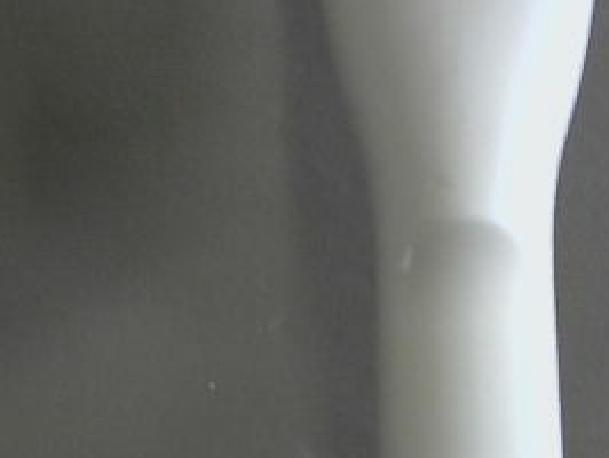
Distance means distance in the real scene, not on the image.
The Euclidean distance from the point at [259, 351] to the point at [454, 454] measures 11 centimeters.
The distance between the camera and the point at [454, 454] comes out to 13 centimeters.
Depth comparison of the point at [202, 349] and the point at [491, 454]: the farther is the point at [202, 349].
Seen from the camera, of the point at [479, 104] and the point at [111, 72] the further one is the point at [111, 72].
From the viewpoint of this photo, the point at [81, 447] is 24 centimeters away.
